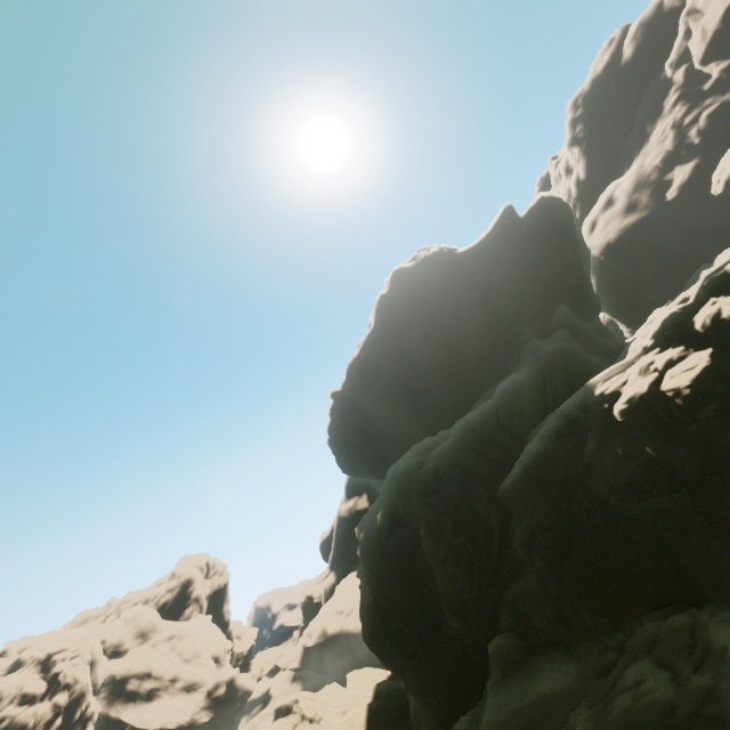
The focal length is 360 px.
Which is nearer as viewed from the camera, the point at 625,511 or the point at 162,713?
the point at 625,511

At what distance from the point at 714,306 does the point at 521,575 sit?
779 inches

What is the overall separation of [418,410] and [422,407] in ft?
2.09

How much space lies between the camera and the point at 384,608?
28.8m

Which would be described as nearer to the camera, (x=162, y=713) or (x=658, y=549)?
(x=658, y=549)

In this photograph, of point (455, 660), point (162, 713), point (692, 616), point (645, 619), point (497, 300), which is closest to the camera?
point (692, 616)

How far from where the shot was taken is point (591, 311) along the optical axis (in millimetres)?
46031

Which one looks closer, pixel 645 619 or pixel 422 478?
pixel 645 619

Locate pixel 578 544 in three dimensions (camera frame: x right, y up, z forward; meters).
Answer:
(11.67, -9.81, 19.92)

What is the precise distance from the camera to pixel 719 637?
42.4 ft

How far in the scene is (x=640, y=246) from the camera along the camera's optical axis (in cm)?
7012

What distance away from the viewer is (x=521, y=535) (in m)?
22.2

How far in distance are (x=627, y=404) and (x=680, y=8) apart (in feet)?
308

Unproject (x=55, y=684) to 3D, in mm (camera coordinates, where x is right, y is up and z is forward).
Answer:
(-50084, -51745, 59031)

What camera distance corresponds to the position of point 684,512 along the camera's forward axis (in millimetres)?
15984

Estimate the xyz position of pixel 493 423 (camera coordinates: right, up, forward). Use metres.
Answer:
(10.39, -4.76, 29.56)

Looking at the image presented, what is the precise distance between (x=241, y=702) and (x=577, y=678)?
8966 centimetres

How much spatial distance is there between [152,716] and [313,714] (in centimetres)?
4256

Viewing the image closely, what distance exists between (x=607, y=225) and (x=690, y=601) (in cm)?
8024

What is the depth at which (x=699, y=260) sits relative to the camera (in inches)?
2484

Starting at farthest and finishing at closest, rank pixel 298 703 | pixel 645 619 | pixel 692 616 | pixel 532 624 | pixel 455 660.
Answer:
1. pixel 298 703
2. pixel 455 660
3. pixel 532 624
4. pixel 645 619
5. pixel 692 616

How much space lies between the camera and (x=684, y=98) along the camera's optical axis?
63.5 metres

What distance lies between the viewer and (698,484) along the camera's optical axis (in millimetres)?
15055
